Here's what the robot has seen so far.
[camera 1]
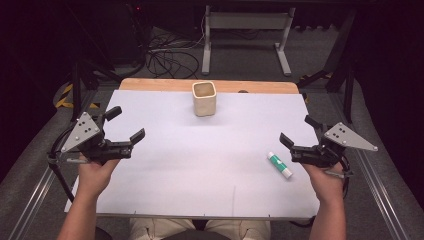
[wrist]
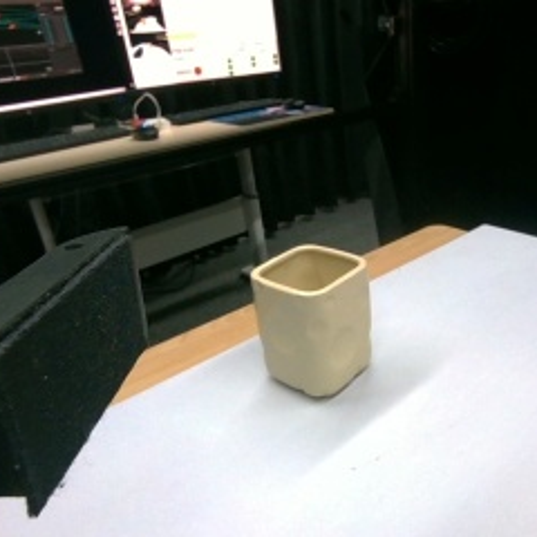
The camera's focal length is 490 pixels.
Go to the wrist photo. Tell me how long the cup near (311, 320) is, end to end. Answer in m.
0.137
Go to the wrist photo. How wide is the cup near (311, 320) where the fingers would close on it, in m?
0.097
